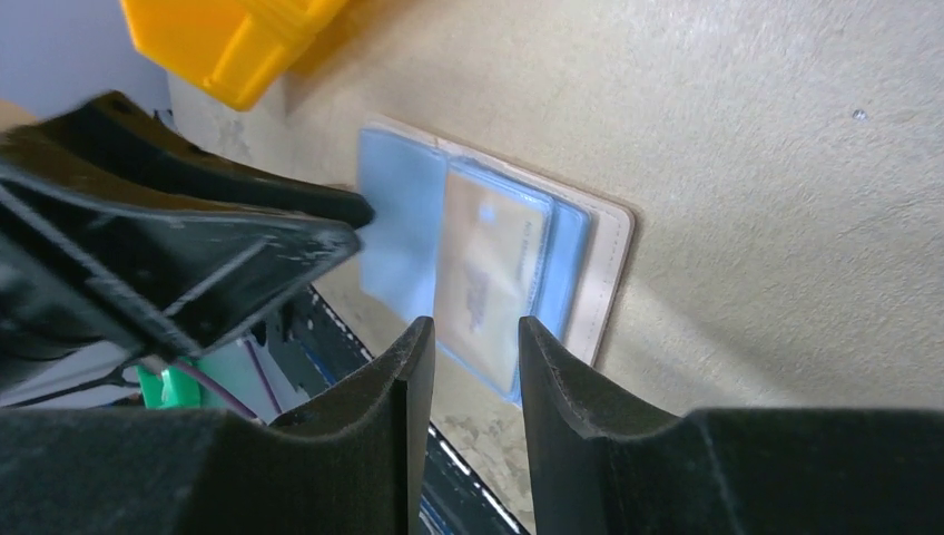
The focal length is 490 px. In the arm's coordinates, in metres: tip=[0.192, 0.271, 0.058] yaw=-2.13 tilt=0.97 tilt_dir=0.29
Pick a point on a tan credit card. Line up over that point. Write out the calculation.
Tan credit card: at (493, 227)
Spot straight below the gripper: (573, 288)
Offset right in the image ≈ -0.042 m
Offset up in the image ≈ 0.016 m
Image right, in the arm's axes = (cos(yaw), sin(yaw)) = (cos(-2.13), sin(-2.13)) = (-0.531, -0.848)
Image up, in the arm's axes = (-sin(yaw), cos(yaw)) = (0.848, -0.531)
Move = offset right · image right + offset up · image up = -0.042 · (-0.531, -0.848) + 0.016 · (0.848, -0.531) = (0.036, 0.027) m
Target = tip + move = (0.192, 0.271) + (0.036, 0.027) = (0.228, 0.298) m
Length of the move = √(0.036² + 0.027²) = 0.045 m
Lined up to begin with (within 0.02 m)? 0.045 ≥ 0.02, so no
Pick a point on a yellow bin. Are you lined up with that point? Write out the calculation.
Yellow bin: at (237, 44)
Spot straight below the gripper: (573, 288)
Offset right in the image ≈ -0.197 m
Offset up in the image ≈ 0.100 m
Image right, in the arm's axes = (cos(yaw), sin(yaw)) = (cos(-2.13), sin(-2.13)) = (-0.531, -0.848)
Image up, in the arm's axes = (-sin(yaw), cos(yaw)) = (0.848, -0.531)
Move = offset right · image right + offset up · image up = -0.197 · (-0.531, -0.848) + 0.100 · (0.848, -0.531) = (0.189, 0.114) m
Target = tip + move = (0.192, 0.271) + (0.189, 0.114) = (0.381, 0.385) m
Length of the move = √(0.189² + 0.114²) = 0.221 m
Lined up (within 0.02 m)? 0.221 ≥ 0.02, so no
